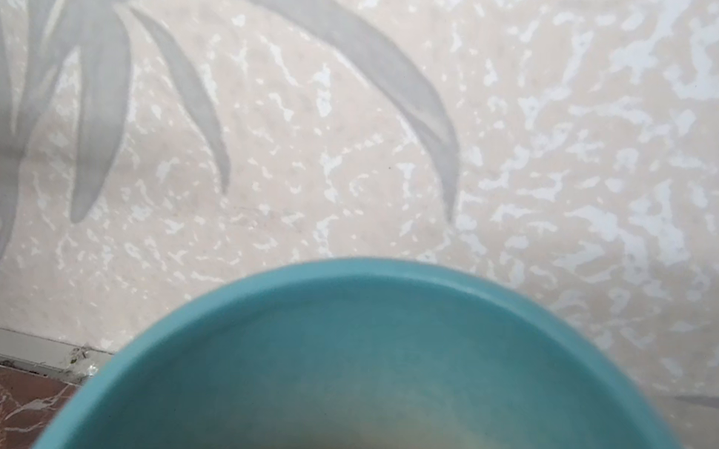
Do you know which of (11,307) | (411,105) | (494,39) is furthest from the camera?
(11,307)

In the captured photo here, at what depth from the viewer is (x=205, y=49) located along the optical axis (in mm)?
241

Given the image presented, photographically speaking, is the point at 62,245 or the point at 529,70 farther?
the point at 62,245

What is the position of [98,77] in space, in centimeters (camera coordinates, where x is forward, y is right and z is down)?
(26.4, -14.0, -7.4)

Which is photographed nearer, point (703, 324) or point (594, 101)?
point (594, 101)

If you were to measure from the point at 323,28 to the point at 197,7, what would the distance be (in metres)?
0.062

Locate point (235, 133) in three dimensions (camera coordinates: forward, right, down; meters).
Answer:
(0.261, -0.066, -0.045)

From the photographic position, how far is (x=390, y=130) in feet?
0.783

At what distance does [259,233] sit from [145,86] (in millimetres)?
96

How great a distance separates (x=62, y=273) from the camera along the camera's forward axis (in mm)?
348

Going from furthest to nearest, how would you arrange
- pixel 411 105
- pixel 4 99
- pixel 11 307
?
pixel 11 307, pixel 4 99, pixel 411 105

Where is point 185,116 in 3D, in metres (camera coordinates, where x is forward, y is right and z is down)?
(0.263, -0.093, -0.054)

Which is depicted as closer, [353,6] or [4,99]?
[353,6]

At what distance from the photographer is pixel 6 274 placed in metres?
0.363

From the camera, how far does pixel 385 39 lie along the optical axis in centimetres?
21.8

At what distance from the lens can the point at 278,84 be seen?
0.790ft

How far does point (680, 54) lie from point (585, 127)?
42 millimetres

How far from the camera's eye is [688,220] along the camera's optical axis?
0.736ft

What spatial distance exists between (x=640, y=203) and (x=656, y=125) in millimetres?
35

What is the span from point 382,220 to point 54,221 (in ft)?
0.723

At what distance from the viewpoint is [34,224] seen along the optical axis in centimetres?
33.1

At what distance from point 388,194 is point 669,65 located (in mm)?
131

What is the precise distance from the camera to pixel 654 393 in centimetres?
27.4
